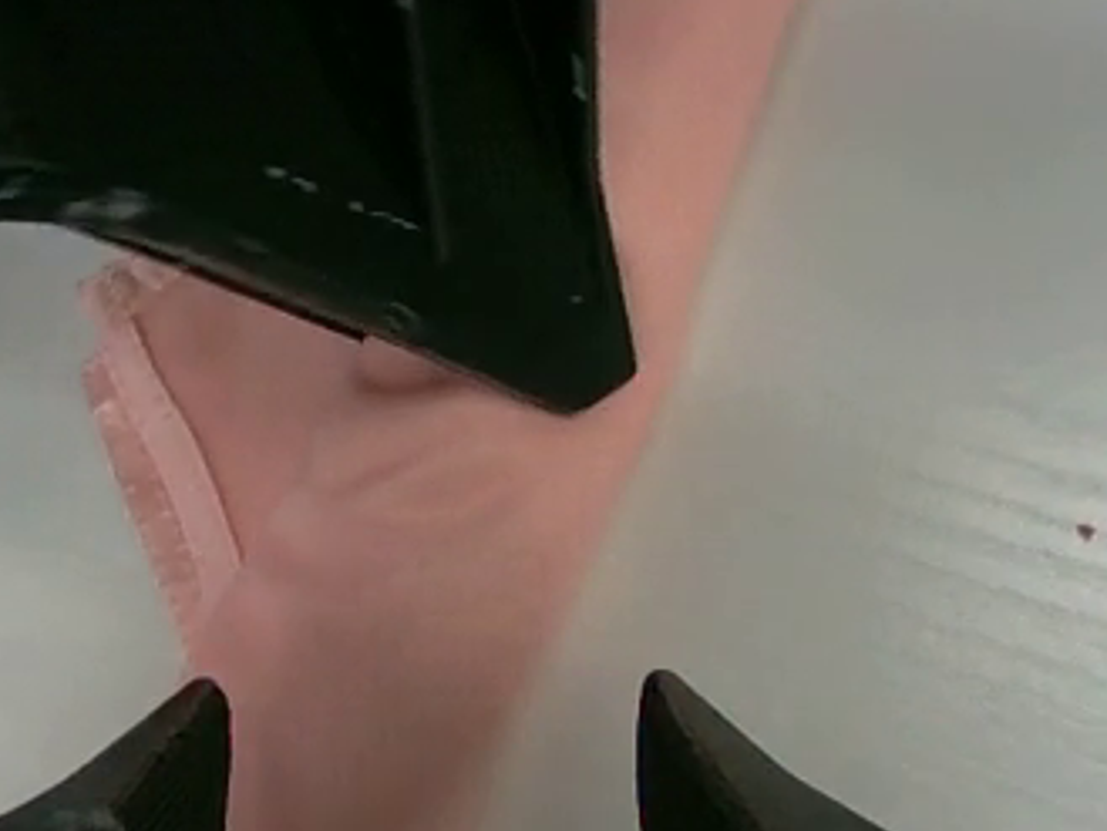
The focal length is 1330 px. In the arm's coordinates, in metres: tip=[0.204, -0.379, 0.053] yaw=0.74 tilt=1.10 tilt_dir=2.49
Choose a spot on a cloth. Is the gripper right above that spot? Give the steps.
Cloth: pixel (368, 533)
Going straight down, the gripper lands at: (501, 720)
Error right in the picture ≈ -0.013 m
Error up in the picture ≈ 0.024 m
Picture right, in the arm's axes = (cos(yaw), sin(yaw)) = (cos(0.74), sin(0.74)) = (0.738, 0.674)
Picture up, in the arm's axes = (-sin(yaw), cos(yaw)) = (-0.674, 0.738)
Move = error right × picture right + error up × picture up = -0.013 × (0.738, 0.674) + 0.024 × (-0.674, 0.738) = (-0.026, 0.009) m
New position = tip + move = (0.204, -0.379) + (-0.026, 0.009) = (0.178, -0.370) m
Distance to move = √((-0.026)² + 0.009²) = 0.028 m
Lined up (within 0.02 m)? 0.028 ≥ 0.02, so no
